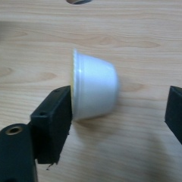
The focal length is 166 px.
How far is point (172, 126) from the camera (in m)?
0.091
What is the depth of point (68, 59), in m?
0.176
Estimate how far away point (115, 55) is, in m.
0.172
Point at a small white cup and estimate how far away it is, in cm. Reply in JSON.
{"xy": [94, 91], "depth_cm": 11.2}
